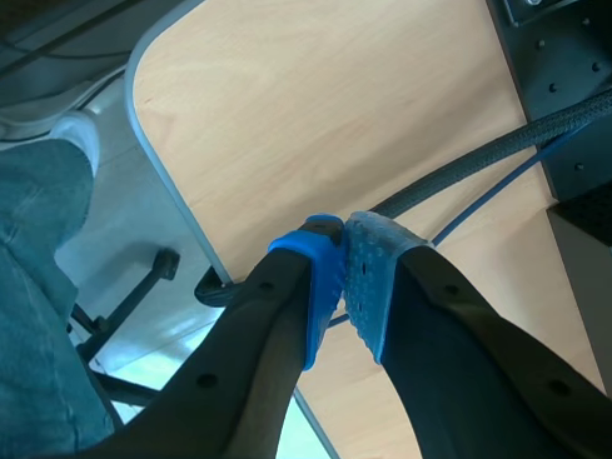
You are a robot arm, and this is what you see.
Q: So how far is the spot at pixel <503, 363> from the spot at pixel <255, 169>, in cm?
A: 28.2cm
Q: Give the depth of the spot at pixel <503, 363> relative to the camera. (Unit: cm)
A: 7.2cm
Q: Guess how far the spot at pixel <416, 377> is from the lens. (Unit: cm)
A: 9.7cm
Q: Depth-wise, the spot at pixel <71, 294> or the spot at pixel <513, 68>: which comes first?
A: The spot at pixel <513, 68>
